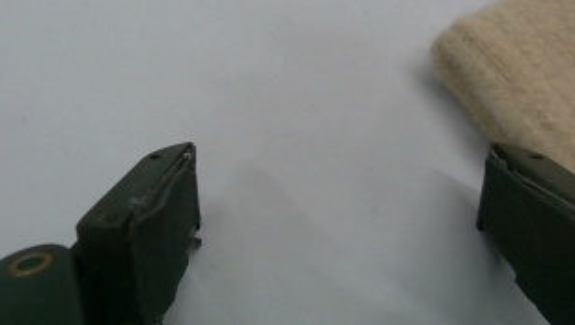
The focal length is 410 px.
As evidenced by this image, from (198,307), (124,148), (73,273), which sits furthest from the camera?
(124,148)

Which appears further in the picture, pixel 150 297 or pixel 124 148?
pixel 124 148

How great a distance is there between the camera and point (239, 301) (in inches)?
3.99

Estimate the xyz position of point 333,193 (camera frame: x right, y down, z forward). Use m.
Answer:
(0.013, 0.008, 0.113)

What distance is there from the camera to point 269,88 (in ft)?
0.426

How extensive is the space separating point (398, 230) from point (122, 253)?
7.0 centimetres

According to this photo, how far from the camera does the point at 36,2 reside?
0.152 m

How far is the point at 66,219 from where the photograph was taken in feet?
0.371

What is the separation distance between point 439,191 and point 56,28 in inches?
5.53

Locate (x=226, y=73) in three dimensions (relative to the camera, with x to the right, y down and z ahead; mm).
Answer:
(-20, -29, 134)

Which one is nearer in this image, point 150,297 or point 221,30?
point 150,297

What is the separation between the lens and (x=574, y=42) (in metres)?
0.105

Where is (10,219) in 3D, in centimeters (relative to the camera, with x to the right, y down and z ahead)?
(-7.5, 1.5, 11.4)

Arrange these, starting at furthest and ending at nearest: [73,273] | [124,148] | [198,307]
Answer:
[124,148] > [198,307] > [73,273]

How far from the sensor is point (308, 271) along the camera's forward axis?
0.104m

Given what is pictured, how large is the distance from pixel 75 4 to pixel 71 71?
0.033 m

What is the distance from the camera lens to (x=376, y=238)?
4.19 inches

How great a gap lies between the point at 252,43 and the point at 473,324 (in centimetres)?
10.6

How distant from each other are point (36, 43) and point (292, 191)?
0.105m

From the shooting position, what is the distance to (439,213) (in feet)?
0.356

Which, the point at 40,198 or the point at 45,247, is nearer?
the point at 45,247

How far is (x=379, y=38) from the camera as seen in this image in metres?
0.138

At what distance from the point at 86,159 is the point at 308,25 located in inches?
3.31
